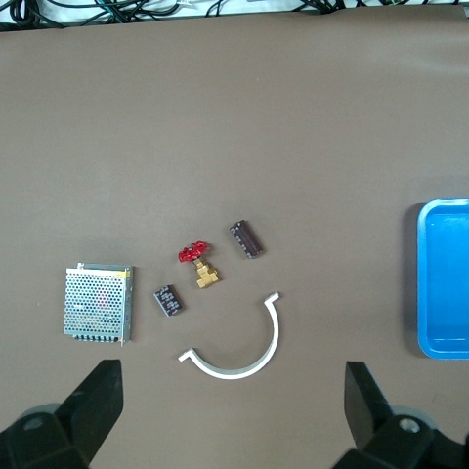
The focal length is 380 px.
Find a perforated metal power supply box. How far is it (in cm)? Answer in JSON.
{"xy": [99, 290], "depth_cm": 61.7}
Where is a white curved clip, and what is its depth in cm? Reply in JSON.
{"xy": [211, 370], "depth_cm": 63.4}
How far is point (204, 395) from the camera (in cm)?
65.4
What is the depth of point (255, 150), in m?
0.649
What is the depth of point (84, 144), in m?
0.653
